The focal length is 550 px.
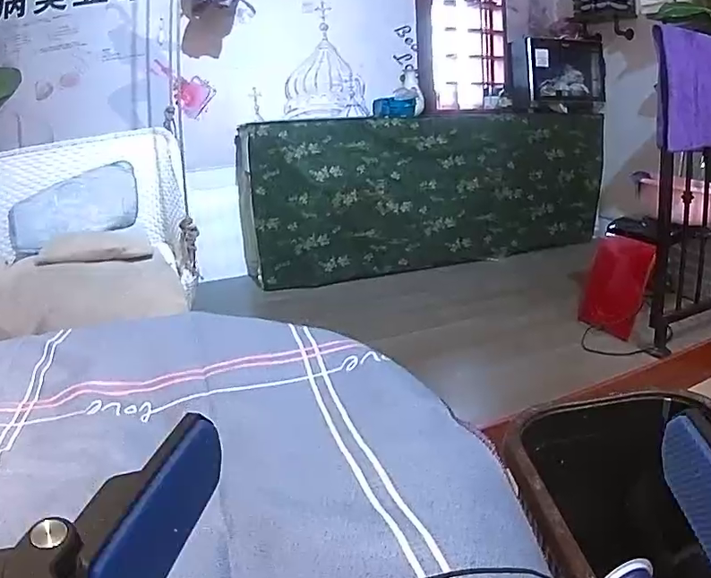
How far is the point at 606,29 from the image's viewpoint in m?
2.631

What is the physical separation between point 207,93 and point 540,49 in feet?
5.775

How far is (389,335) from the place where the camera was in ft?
6.178

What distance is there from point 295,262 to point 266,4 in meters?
1.316

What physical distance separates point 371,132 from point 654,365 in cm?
156.3

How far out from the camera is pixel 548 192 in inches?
107.96

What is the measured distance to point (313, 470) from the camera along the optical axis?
357 mm

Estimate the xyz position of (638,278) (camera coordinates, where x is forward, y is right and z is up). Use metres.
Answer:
(1.592, 0.891, 0.029)

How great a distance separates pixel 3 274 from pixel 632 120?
2948mm

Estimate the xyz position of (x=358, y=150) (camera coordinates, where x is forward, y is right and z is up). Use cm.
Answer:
(240.9, 0.6, 61.4)

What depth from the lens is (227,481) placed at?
353mm

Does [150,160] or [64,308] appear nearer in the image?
[64,308]

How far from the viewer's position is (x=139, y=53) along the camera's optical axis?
7.822ft

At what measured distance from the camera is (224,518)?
12.18 inches

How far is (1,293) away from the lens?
4.500 ft

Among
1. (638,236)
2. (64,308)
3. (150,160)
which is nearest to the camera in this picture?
(64,308)

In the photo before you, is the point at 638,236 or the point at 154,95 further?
the point at 154,95
